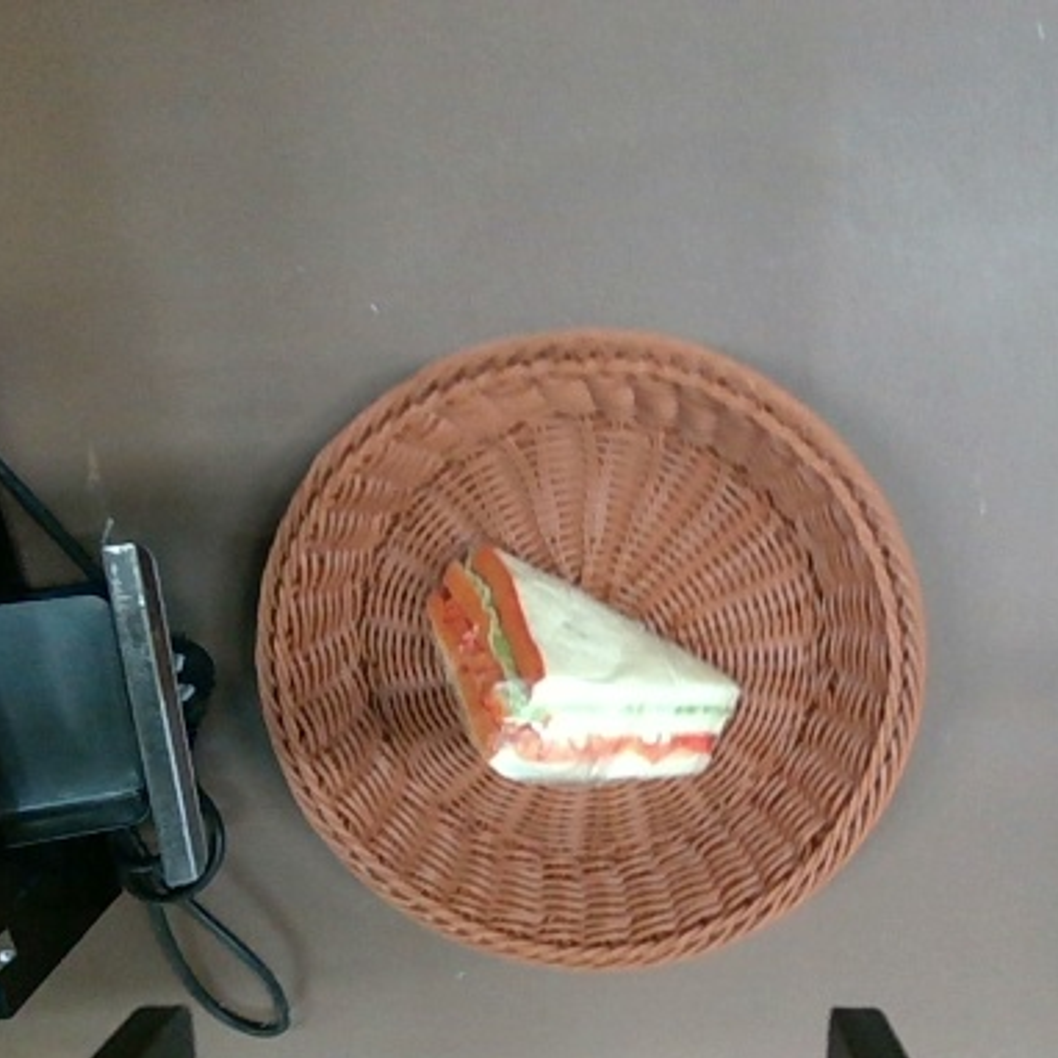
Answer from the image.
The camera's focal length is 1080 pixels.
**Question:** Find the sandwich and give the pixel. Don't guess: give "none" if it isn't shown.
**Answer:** column 580, row 679

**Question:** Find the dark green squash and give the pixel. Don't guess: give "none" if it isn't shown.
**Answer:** none

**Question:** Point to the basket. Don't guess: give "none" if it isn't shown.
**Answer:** column 815, row 555

